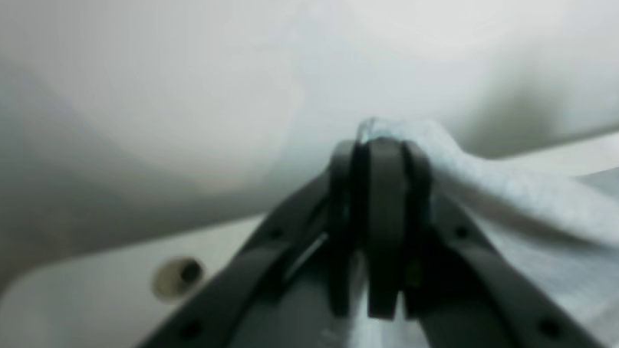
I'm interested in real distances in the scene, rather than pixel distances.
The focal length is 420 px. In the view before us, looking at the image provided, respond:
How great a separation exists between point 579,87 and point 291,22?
44.4 centimetres

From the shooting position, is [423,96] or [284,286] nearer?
[284,286]

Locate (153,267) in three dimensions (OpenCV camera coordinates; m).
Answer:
(-0.207, 0.127, 0.598)

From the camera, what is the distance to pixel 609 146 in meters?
0.55

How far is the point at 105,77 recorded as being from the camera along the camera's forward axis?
54.6 cm

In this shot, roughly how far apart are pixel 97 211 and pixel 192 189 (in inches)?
5.60

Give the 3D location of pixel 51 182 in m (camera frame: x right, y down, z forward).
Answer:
(-0.349, 0.014, 0.635)

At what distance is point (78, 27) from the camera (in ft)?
1.67

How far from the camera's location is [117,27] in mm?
511

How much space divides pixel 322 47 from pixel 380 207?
18.68 inches

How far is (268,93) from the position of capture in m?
0.57

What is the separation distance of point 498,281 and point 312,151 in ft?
1.86

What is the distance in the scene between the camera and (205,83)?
557 millimetres

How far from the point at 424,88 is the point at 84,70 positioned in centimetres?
42.5

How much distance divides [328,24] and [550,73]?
337 mm

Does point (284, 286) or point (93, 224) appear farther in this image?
point (93, 224)

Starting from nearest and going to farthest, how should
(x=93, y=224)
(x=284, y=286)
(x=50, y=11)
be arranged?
(x=284, y=286), (x=50, y=11), (x=93, y=224)

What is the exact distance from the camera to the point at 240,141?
0.61 m

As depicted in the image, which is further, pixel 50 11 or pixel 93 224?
pixel 93 224

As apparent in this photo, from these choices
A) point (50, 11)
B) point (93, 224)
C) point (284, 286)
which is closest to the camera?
point (284, 286)

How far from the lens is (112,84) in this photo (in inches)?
21.74

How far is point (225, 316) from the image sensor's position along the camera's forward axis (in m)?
0.07

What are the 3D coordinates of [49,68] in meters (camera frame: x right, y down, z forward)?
(-0.294, -0.120, 0.536)
